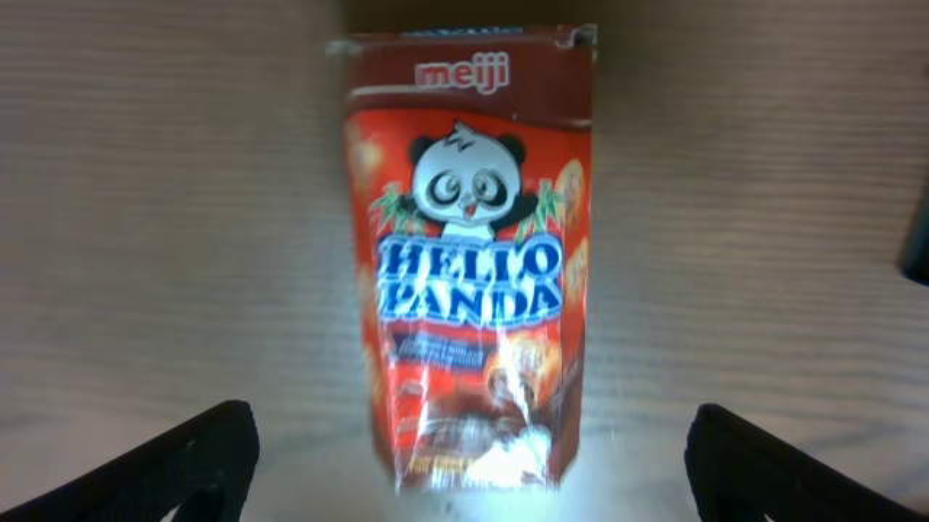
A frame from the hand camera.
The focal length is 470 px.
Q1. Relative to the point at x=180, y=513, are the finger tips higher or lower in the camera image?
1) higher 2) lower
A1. 1

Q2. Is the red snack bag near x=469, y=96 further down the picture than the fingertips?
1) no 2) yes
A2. 1

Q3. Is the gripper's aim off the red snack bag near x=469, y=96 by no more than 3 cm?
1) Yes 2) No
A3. 2

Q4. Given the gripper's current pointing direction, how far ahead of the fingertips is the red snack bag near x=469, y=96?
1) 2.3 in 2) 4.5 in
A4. 1

